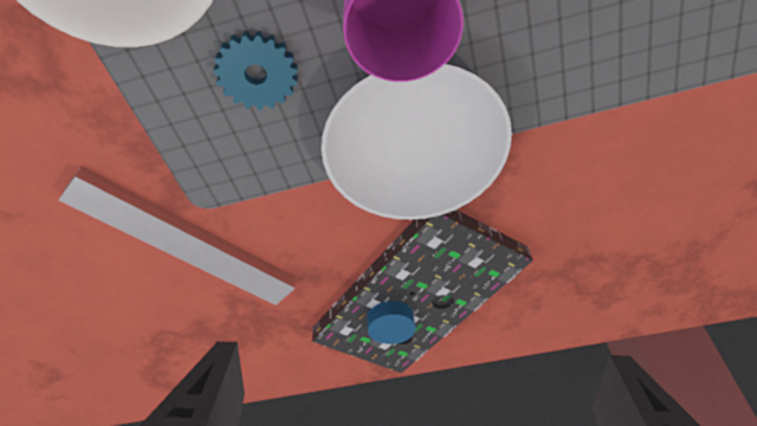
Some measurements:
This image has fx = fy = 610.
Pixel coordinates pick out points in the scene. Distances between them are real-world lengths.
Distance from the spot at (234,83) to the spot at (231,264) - 19.0 cm
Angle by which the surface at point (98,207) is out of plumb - 90 deg
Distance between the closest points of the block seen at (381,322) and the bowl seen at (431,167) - 1.5 cm
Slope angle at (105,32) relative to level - 14 deg
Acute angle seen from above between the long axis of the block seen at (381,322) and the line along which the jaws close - 57 deg
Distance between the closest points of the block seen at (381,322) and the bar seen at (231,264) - 5.6 cm
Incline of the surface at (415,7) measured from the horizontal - 0 deg
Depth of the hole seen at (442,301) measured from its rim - 0.5 cm
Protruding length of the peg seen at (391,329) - 1.8 cm
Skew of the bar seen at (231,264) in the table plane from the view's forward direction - 44 deg
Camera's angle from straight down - 42 deg
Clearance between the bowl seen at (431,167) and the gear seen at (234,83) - 3.6 cm
